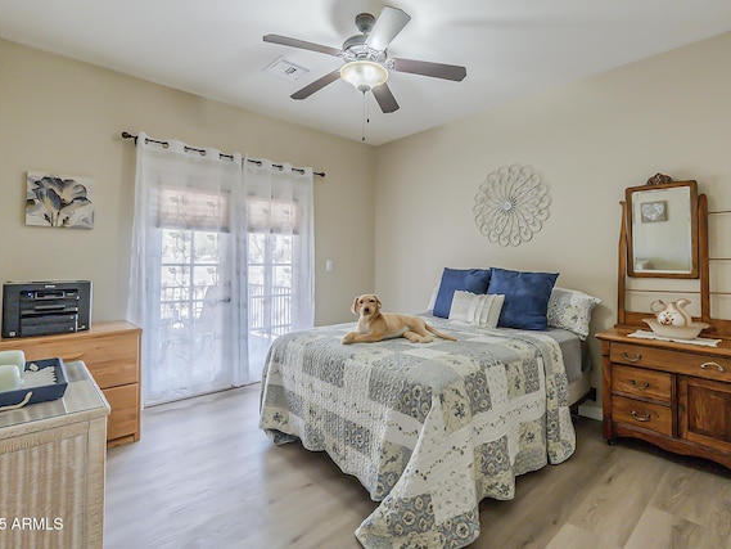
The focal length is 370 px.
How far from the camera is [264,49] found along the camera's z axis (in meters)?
2.63

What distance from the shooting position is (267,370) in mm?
2518

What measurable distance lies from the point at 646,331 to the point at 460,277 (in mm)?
1388

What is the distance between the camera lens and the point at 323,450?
2228mm

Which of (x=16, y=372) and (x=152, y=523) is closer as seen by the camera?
(x=16, y=372)

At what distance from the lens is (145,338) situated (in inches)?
121

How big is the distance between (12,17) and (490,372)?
347cm

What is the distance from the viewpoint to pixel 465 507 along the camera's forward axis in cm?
151

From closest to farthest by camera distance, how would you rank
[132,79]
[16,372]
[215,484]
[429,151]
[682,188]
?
[16,372]
[215,484]
[682,188]
[132,79]
[429,151]

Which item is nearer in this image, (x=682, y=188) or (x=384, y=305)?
(x=682, y=188)

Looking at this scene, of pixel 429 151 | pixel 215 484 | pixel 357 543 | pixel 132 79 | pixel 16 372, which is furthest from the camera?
pixel 429 151

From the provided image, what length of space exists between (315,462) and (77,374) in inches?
54.6

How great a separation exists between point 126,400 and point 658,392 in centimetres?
334

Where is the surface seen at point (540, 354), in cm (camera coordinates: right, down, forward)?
(104, 47, 218)

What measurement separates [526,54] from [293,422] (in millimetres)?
2960

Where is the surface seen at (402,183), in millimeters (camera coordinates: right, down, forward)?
(452, -1085, 4441)

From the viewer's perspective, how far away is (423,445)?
150 centimetres

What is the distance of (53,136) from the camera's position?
109 inches

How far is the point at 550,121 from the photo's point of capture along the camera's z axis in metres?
3.14

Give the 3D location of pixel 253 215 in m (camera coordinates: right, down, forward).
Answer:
(-1.07, -0.57, 3.67)

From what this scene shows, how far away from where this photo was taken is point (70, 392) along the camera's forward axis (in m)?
1.14

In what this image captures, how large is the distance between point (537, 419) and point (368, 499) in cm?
103

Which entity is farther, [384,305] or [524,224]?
[384,305]
